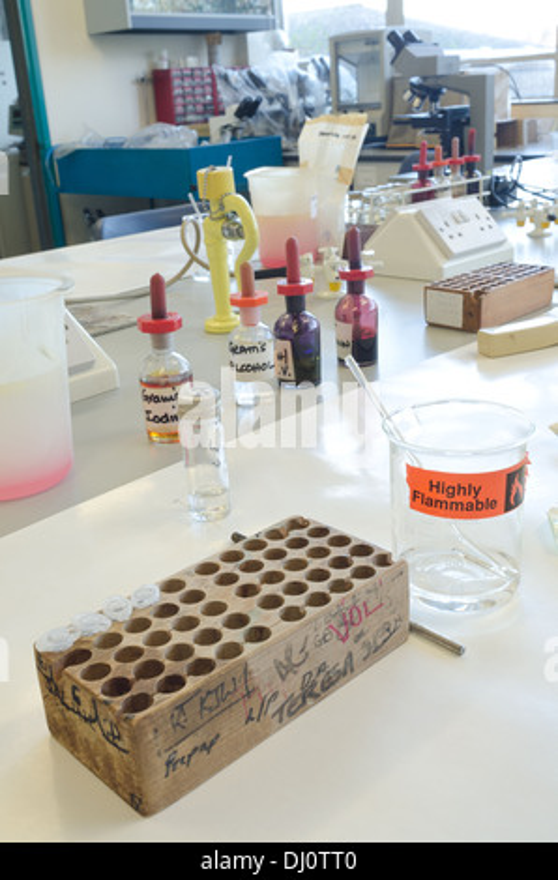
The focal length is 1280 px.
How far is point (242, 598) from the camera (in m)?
0.899
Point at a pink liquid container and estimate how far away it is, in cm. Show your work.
Position in the image: (283, 210)
Edge pixels: (279, 167), (283, 264)
Size in pixels = √((283 − 279)² + (264 − 167)²) = 97 px
Real size ≈ 13.0 cm
Depth = focal length × real size ÷ size in pixels = 1280 × 13.0 ÷ 97 = 171.5 cm
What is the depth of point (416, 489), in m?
0.950
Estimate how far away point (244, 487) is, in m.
1.109
